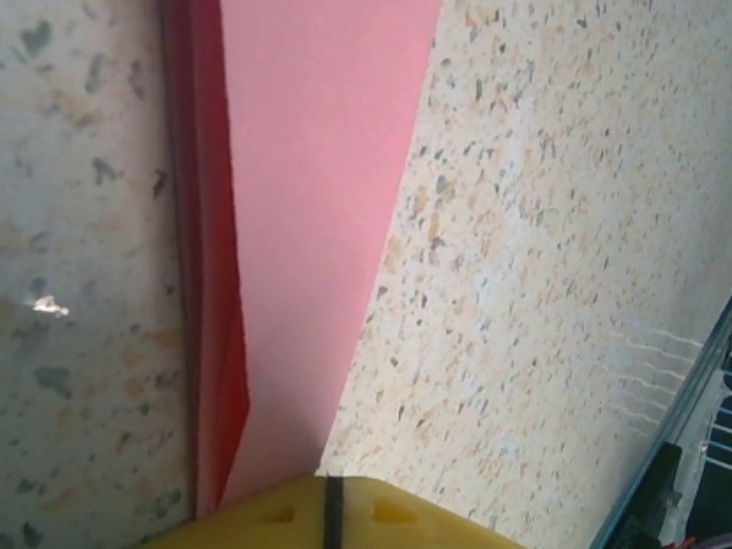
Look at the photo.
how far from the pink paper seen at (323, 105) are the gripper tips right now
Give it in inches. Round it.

2 in.

